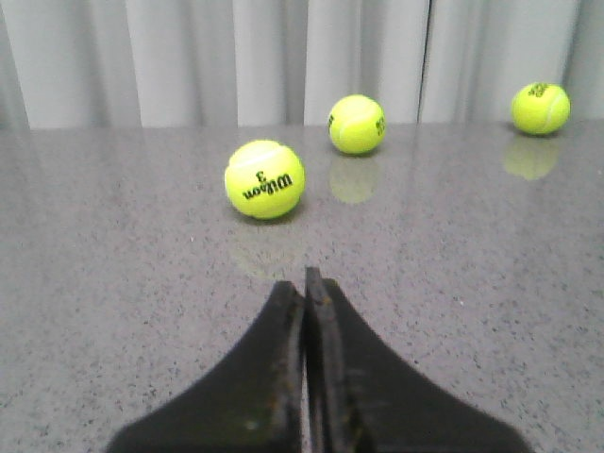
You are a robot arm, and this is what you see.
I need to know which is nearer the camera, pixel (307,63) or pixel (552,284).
pixel (552,284)

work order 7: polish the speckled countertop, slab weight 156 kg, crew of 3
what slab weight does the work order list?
it lists a slab weight of 156 kg.

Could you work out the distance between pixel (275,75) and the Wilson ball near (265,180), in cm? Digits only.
30.2

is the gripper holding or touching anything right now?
no, it doesn't look like it's holding or touching anything.

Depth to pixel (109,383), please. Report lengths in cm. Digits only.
25.1

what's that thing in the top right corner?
a yellow-green tennis ball

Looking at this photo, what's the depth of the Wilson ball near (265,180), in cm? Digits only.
37.3

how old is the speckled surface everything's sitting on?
can't tell its age from a photo.

